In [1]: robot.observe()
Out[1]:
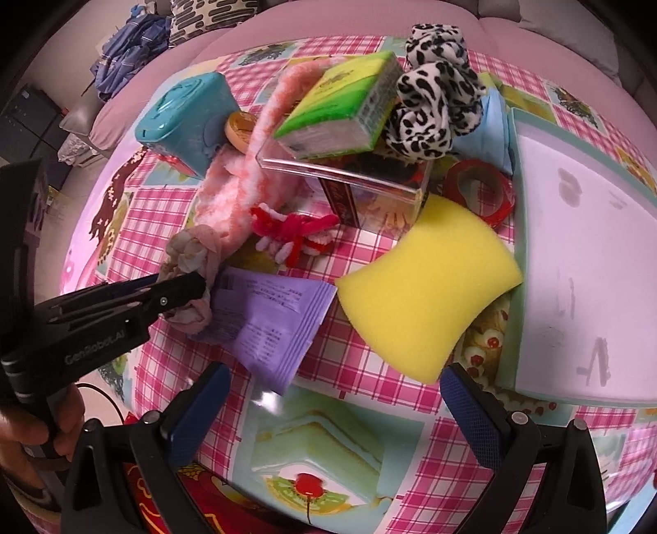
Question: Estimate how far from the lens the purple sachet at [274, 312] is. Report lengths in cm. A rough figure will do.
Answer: 15 cm

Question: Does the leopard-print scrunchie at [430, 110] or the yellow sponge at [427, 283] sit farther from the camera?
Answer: the yellow sponge

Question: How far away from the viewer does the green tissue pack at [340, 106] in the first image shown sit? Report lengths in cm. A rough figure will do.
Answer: 8 cm

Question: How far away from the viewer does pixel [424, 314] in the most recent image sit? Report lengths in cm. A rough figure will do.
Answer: 12 cm

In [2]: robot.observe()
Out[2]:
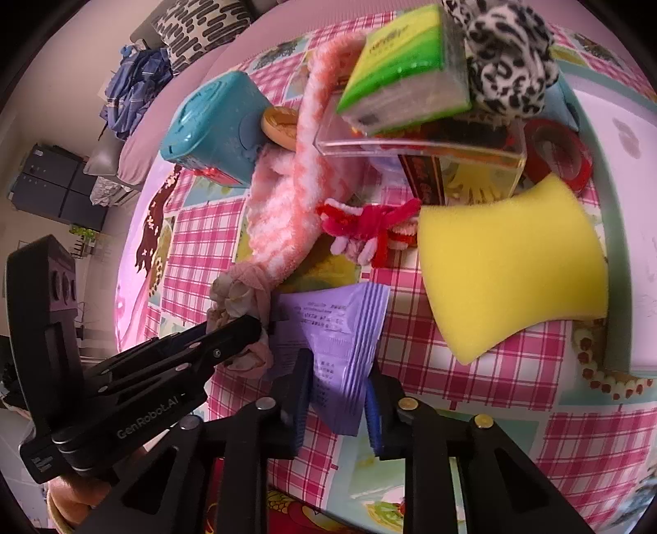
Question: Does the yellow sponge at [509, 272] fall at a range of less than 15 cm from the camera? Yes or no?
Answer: yes

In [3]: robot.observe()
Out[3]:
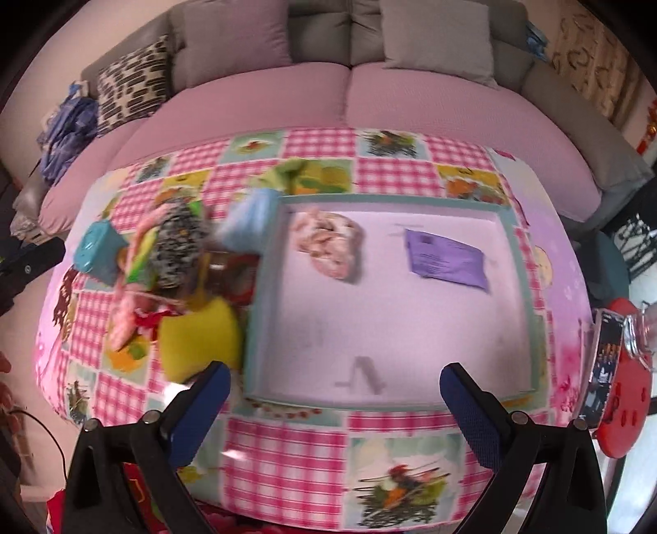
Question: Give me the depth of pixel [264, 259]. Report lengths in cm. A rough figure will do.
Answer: 26 cm

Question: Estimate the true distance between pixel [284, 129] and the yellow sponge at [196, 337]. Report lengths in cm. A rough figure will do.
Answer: 43 cm

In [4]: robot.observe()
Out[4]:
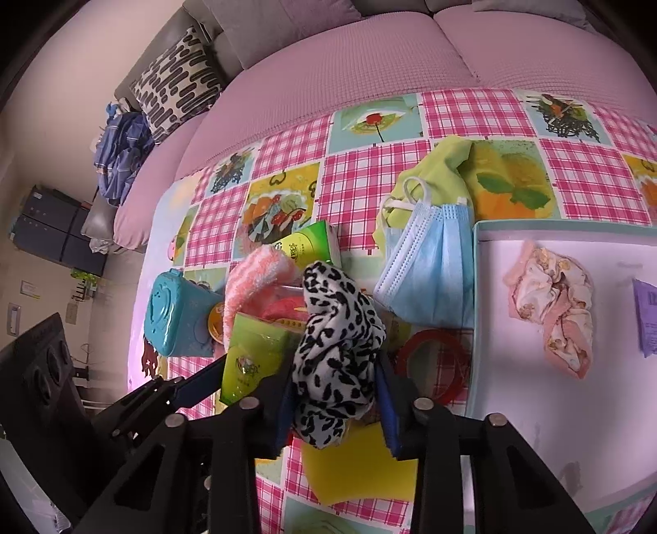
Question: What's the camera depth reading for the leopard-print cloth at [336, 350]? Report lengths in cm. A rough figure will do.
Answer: 9 cm

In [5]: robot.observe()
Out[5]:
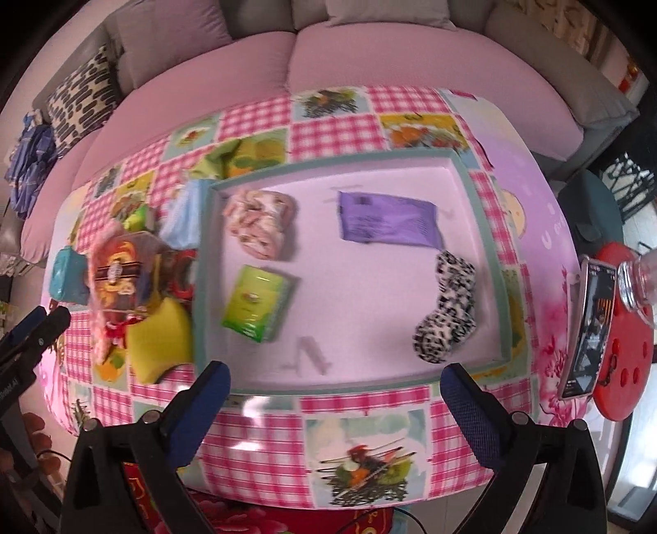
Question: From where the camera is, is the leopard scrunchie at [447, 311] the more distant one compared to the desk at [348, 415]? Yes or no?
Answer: no

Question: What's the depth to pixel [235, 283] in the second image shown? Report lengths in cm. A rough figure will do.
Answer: 15 cm

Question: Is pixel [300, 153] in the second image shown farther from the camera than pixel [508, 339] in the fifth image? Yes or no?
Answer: no

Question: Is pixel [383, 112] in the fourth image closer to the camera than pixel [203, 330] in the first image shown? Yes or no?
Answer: no

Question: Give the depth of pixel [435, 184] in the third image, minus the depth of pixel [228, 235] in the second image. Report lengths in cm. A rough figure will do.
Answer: 11 cm

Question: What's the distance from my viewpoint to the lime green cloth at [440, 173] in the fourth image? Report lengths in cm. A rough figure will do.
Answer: 17 cm

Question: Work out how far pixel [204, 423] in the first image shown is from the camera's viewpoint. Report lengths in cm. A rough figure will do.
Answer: 8 cm

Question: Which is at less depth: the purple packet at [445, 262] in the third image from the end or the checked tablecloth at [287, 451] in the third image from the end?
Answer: the checked tablecloth

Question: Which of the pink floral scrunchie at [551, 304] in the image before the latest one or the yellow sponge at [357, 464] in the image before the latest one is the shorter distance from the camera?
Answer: the pink floral scrunchie

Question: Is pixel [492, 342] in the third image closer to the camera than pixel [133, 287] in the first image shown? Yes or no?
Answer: no

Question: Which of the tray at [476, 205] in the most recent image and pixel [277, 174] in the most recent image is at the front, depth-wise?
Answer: the tray at [476, 205] in the most recent image

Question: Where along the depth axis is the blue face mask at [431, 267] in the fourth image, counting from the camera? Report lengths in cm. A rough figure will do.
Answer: 17 cm

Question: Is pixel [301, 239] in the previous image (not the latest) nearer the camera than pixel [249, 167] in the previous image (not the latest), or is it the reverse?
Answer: pixel [301, 239] in the previous image (not the latest)

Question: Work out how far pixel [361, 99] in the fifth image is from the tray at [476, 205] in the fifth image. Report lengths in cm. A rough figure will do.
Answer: 25 cm

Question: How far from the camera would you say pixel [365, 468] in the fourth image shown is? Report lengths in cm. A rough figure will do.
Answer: 15 cm

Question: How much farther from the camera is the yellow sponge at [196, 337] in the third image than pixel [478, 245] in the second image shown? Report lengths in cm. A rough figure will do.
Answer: 13 cm

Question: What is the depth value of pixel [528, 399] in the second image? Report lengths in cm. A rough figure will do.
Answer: 10 cm

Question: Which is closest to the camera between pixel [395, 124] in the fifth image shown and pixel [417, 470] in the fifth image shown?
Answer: pixel [417, 470] in the fifth image shown

